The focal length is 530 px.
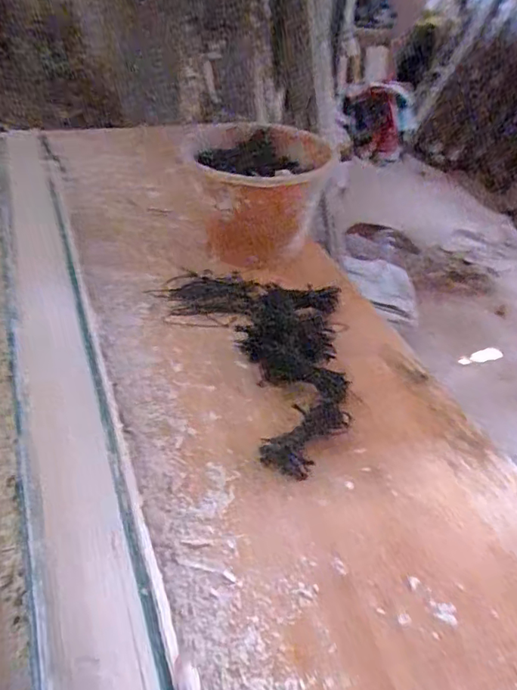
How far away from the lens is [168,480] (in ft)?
2.064

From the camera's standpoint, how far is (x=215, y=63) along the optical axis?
1.537m

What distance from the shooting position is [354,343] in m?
0.804

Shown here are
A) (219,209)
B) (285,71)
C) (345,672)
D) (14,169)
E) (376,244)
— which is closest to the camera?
(345,672)

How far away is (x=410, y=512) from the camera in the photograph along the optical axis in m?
0.627

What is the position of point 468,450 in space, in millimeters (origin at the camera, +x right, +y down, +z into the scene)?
(277, 139, 696)

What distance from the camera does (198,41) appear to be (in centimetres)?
138.6

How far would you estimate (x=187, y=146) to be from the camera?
1.082 meters

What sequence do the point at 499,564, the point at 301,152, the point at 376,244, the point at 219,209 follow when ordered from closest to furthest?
the point at 499,564, the point at 219,209, the point at 301,152, the point at 376,244

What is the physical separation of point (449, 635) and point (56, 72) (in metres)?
1.257

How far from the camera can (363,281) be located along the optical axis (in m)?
2.090

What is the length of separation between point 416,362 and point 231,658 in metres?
0.527

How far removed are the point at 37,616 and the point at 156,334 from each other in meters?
0.445

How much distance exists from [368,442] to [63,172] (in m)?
0.923

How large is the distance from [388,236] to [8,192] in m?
1.538

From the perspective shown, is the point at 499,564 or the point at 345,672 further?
the point at 499,564

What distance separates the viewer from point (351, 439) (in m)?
0.689

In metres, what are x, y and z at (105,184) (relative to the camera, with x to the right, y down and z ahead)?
(-0.350, -0.368, 1.218)

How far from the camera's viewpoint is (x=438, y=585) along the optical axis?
1.828ft

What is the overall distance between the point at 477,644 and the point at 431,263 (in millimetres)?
2208

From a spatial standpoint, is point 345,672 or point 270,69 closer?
point 345,672

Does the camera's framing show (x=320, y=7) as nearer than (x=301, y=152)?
No

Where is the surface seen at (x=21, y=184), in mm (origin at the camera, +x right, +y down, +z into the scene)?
(-572, -387, 1289)
